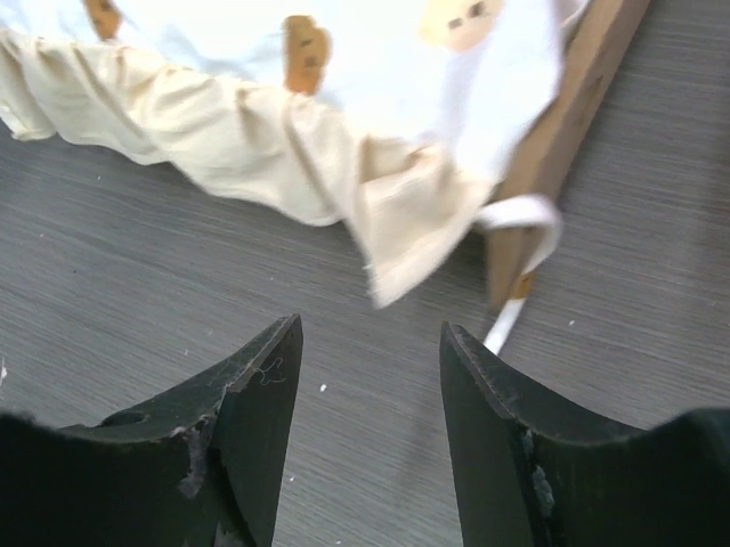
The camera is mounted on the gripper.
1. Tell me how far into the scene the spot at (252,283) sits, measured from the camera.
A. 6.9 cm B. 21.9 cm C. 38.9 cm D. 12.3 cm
C.
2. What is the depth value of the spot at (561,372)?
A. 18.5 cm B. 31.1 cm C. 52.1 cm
B.
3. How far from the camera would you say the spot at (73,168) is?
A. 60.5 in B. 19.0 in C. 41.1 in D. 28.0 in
B.
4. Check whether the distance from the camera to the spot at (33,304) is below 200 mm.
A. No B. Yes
A.
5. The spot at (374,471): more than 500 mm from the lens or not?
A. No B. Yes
A.
